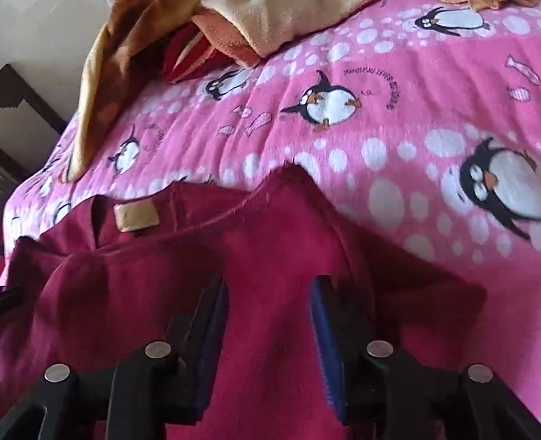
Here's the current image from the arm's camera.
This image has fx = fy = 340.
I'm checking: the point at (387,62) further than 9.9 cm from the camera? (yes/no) Yes.
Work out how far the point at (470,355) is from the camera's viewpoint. 11.7 cm.
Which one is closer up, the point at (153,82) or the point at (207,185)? The point at (207,185).
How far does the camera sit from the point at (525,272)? 11.2 cm.
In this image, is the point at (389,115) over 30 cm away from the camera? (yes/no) No.
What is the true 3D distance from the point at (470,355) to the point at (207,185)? 16.8 cm.
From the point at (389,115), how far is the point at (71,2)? 147.5 cm.
